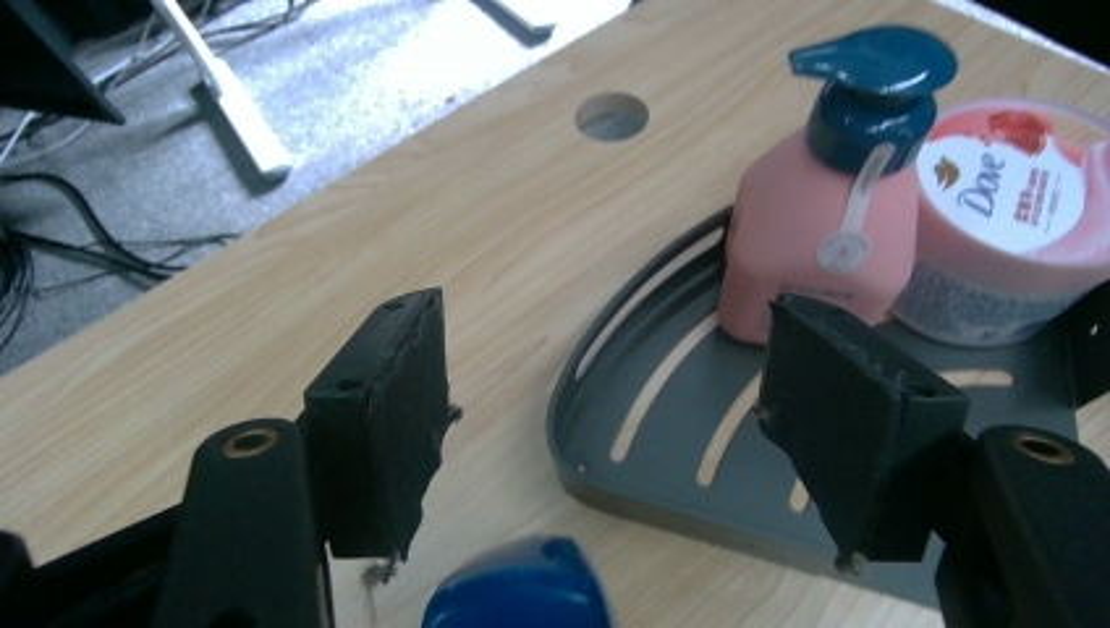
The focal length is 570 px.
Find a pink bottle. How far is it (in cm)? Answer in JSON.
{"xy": [823, 228], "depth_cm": 20.7}
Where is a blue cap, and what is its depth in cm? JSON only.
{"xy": [883, 66], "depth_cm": 17.0}
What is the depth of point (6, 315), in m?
1.158
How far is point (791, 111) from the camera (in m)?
0.370
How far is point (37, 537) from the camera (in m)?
0.274
